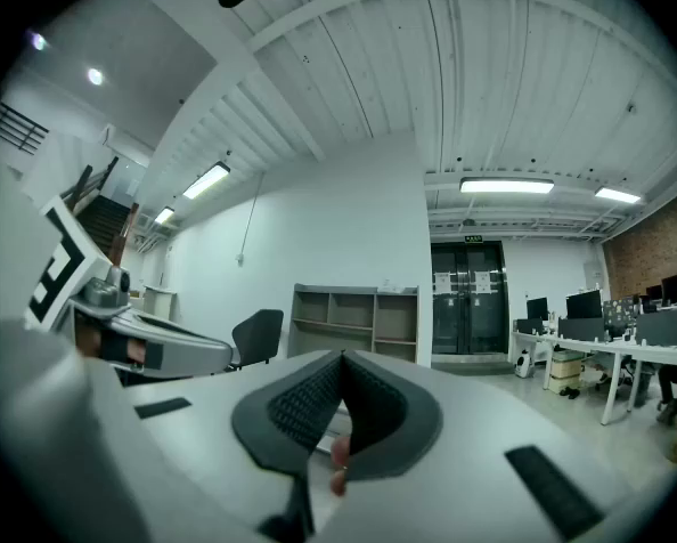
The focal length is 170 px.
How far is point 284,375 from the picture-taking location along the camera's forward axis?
0.250 feet

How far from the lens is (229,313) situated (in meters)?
1.764

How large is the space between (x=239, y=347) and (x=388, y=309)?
1012 millimetres

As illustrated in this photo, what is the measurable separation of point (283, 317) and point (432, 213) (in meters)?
2.577

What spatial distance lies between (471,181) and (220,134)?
109.21 inches

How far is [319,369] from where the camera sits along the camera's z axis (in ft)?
0.283

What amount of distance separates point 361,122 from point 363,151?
295 mm

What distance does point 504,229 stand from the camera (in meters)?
2.465

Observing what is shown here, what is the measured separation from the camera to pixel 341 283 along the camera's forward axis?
4.140 feet

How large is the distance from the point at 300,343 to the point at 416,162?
69.91 inches

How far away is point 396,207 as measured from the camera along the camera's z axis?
1210 millimetres

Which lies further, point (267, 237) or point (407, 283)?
point (267, 237)

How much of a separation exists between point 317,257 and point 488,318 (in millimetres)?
3550

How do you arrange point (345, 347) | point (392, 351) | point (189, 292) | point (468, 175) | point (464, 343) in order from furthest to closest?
point (464, 343) → point (189, 292) → point (468, 175) → point (345, 347) → point (392, 351)

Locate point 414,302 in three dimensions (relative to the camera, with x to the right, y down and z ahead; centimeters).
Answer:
(47.9, 20.1, 102.1)

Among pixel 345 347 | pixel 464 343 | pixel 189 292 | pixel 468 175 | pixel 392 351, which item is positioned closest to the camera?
pixel 392 351

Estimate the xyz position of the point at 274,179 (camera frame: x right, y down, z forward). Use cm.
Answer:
(-82.3, -115.3, 195.2)

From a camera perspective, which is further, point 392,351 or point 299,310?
point 299,310

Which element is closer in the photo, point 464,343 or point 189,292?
point 189,292

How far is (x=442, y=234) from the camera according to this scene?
9.798 feet

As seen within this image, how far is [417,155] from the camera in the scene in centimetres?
122.9

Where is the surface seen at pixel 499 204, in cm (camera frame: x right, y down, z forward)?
(253.6, -105.1, 196.3)

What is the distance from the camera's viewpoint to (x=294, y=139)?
64.04 inches
